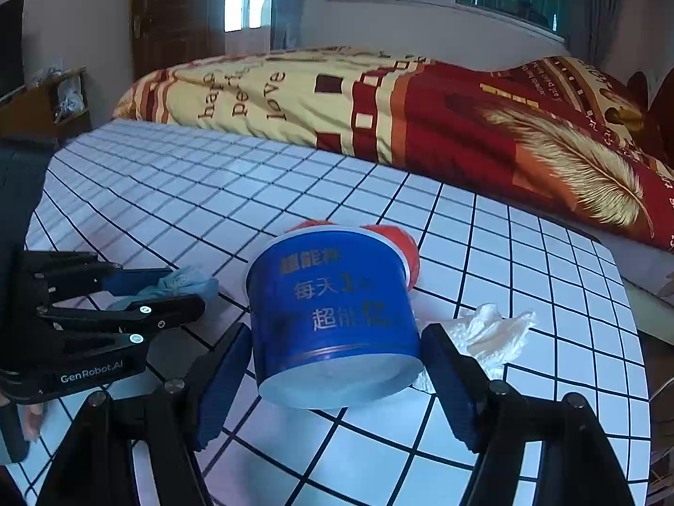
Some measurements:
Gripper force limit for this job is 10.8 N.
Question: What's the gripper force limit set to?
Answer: 10.8 N

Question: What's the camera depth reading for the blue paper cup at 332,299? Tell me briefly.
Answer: Close to 3.9 inches.

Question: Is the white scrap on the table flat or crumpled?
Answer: crumpled

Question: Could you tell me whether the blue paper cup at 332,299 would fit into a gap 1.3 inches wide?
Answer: No.

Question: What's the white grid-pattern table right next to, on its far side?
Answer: It's next to a bed with a red and yellow patterned cover.

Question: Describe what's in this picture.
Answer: A black two-jaw gripper is at a blue tub with Chinese lettering over a white grid-pattern table, with another gripper at left and a bed behind.

